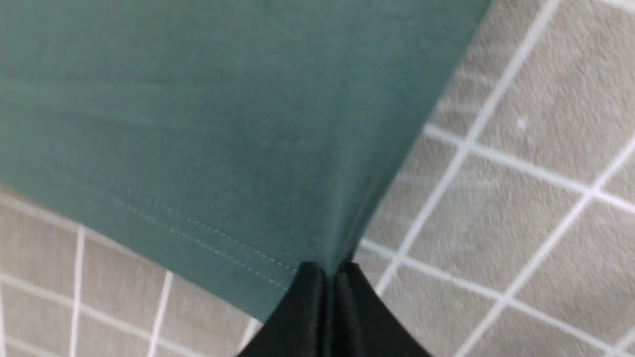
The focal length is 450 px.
In the depth comparison of pixel 126,281 and pixel 4,58, the closer one is pixel 4,58.
The estimated distance from pixel 126,281 to pixel 384,255 is 11.0 cm.
Looking at pixel 250,201 and pixel 7,248, the camera sits closer to pixel 250,201.
Pixel 553,338 lies at a distance from pixel 250,201 of about 11.5 cm.
The camera is separated from pixel 308,234 by 15.7 cm.
The camera sees pixel 553,338 at a depth of 15.6 cm.
